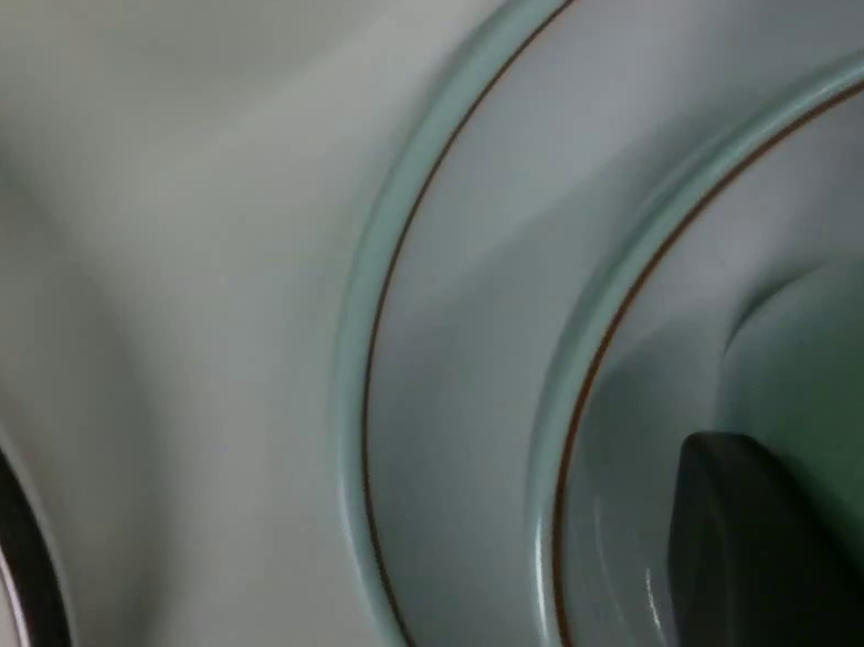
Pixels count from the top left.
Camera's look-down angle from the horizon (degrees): 72
